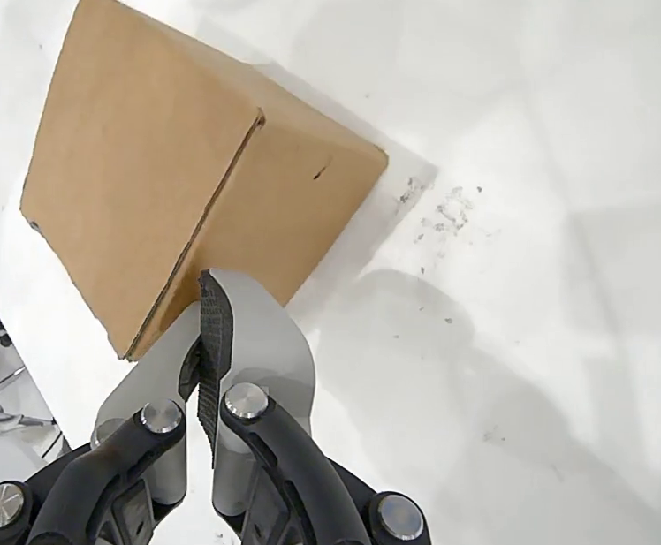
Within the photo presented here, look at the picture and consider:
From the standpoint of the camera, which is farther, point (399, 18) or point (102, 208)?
point (399, 18)

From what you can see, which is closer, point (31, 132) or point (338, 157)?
point (338, 157)

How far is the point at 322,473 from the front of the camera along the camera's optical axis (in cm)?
7.1

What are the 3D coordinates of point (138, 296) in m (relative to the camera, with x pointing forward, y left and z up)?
(0.119, 0.059, -0.008)

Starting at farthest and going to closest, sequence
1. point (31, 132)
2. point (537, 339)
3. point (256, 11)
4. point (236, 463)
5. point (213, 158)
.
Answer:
1. point (31, 132)
2. point (256, 11)
3. point (537, 339)
4. point (213, 158)
5. point (236, 463)

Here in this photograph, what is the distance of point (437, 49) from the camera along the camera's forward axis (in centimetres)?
15.0

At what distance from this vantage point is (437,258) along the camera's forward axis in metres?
0.15

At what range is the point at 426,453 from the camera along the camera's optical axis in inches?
6.36

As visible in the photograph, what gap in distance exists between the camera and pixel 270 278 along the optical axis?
152 mm

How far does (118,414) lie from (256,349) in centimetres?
3.2

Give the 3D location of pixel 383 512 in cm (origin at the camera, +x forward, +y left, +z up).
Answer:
(7.4, -0.9, -4.1)

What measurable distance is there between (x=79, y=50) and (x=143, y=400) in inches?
4.65

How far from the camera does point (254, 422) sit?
77 mm

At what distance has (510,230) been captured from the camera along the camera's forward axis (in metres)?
0.15

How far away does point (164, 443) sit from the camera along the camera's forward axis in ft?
0.24

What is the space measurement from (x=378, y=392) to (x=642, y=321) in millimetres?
82

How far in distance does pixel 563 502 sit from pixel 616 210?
3.45 inches

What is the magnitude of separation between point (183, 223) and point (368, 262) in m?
0.08

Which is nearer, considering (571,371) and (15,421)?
(571,371)

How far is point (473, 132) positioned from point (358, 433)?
0.12m

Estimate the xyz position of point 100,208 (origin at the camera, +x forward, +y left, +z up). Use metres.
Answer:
(0.124, 0.075, 0.021)

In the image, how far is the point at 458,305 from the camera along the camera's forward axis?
0.504ft

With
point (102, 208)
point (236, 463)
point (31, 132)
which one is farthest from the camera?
point (31, 132)
